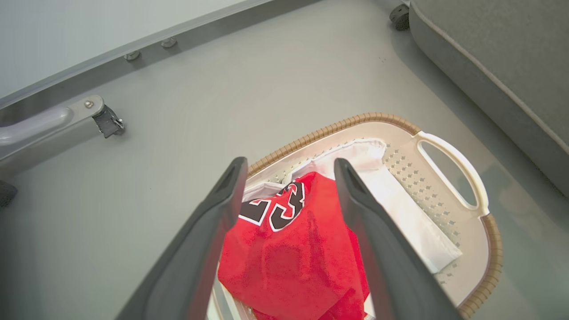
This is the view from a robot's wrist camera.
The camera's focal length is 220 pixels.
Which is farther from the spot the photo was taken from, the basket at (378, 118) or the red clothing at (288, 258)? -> the basket
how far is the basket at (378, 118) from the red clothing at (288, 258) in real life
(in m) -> about 0.217 metres
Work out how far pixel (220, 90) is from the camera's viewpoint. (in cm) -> about 52.1 centimetres
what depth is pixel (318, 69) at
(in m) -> about 0.532 metres
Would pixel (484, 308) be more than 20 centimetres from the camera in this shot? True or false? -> true
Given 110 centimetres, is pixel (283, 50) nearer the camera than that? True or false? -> true
